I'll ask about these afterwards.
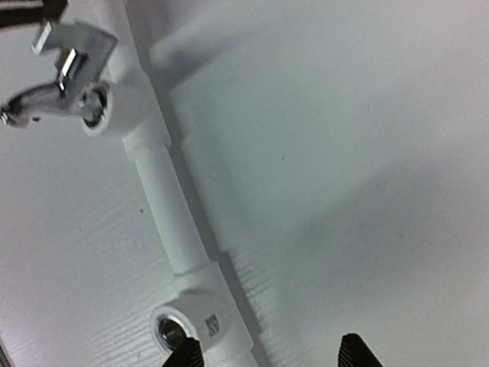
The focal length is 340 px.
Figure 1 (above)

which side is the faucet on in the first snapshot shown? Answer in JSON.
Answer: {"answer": "left"}
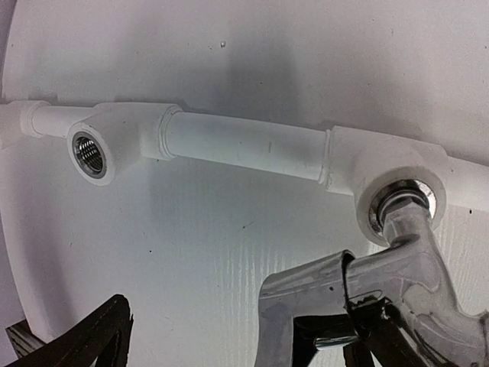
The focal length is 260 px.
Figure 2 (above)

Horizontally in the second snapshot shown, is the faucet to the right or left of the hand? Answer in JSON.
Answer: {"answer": "right"}
